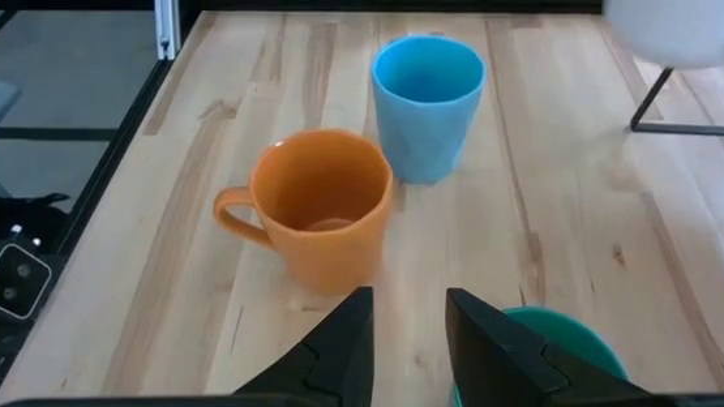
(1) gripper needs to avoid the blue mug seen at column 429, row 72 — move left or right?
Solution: left
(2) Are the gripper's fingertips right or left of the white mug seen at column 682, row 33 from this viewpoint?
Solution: left
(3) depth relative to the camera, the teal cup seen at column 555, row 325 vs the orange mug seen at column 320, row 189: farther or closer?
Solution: closer
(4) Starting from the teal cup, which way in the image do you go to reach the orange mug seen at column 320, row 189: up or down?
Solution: up
